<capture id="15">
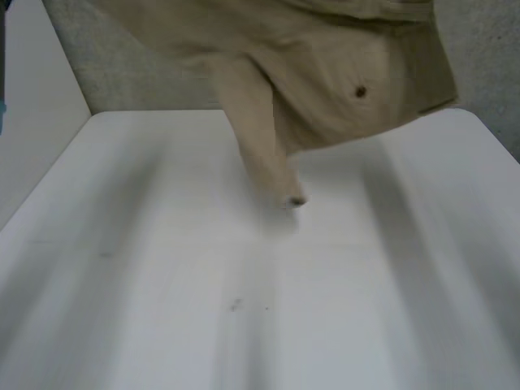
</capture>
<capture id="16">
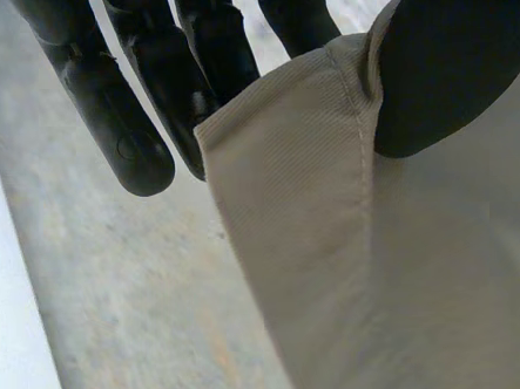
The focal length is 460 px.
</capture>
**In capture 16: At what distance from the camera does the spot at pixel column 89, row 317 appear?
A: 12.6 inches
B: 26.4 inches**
B

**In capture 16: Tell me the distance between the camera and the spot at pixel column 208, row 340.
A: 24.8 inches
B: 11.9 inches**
A

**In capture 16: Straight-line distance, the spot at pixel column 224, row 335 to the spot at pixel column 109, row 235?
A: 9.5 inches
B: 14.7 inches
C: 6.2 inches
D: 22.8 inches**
A

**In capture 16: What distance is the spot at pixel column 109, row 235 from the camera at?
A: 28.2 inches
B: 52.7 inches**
A

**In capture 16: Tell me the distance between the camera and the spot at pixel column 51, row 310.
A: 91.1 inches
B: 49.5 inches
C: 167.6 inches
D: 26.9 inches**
D

